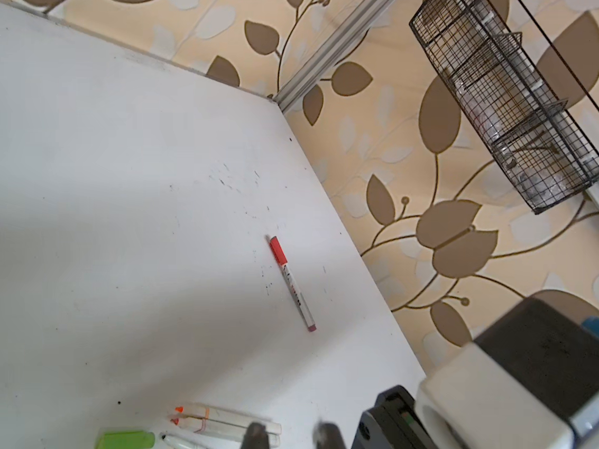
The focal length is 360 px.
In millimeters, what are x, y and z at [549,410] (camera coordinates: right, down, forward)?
(60, 42, 84)

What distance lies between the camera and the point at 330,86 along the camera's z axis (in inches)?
33.66

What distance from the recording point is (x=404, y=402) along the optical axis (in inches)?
6.55

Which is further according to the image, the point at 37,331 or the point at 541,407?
the point at 37,331

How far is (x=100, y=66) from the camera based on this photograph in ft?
1.506

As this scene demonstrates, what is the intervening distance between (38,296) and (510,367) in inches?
12.42

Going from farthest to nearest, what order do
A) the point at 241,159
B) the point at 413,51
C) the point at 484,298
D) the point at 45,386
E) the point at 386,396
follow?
1. the point at 413,51
2. the point at 484,298
3. the point at 241,159
4. the point at 45,386
5. the point at 386,396

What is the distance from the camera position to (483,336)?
3.92 inches

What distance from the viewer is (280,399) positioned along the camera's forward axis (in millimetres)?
397

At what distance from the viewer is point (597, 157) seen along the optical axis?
0.584 m

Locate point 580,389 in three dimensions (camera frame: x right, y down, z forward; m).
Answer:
(0.069, 0.038, 0.086)

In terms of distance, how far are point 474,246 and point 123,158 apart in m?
0.641

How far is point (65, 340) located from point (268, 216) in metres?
0.343

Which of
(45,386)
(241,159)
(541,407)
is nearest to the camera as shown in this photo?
(541,407)

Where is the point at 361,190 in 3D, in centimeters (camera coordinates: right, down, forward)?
(14.2, -7.0, 82.8)

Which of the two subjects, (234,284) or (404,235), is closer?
(234,284)

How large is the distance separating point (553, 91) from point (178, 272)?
0.660m

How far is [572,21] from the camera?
612mm

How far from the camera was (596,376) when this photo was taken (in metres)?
0.087

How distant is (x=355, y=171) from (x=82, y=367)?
67.5 cm

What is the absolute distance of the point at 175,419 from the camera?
294 mm

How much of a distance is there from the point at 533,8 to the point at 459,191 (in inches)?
12.28

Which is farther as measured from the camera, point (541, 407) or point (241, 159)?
point (241, 159)
